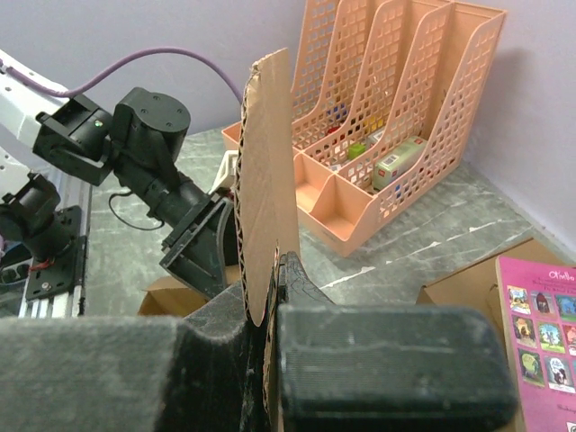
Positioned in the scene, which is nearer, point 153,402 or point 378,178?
point 153,402

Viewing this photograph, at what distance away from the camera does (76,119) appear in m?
0.378

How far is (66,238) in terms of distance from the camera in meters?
0.599

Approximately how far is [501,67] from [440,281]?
37.9cm

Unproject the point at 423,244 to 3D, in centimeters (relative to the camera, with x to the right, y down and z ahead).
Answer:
(20.5, 4.9, 56.2)

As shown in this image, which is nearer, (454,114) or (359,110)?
(454,114)

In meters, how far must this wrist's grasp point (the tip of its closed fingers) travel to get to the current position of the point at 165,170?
0.276

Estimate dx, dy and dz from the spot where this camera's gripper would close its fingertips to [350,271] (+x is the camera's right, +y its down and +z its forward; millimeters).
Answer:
(88, 71, 388)

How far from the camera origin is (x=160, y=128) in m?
0.350

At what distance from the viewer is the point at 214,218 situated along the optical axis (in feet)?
1.212

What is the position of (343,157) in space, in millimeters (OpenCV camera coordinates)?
(95, -109, 696)

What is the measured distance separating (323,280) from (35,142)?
0.396 meters

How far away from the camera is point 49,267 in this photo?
1.890 feet

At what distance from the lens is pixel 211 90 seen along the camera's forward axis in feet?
2.684

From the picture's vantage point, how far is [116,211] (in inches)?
26.52

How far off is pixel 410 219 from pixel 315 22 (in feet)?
1.362

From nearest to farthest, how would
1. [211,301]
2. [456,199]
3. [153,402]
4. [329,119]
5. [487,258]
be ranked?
[153,402] < [211,301] < [487,258] < [456,199] < [329,119]

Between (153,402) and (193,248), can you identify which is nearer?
(153,402)

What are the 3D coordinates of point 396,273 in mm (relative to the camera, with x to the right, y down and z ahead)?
(152, 89, 528)

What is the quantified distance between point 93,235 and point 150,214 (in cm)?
29.4

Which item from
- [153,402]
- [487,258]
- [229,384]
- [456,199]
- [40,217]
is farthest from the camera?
[456,199]

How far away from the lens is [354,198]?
554 millimetres

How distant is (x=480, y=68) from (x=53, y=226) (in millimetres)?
712

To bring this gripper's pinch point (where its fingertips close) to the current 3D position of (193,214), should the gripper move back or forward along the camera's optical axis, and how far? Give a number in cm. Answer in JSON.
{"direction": "forward", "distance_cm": 22.4}

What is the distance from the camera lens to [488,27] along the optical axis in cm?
47.5

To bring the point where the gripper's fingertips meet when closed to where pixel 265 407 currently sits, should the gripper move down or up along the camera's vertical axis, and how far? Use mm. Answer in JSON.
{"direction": "down", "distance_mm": 27}

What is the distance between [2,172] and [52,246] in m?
0.148
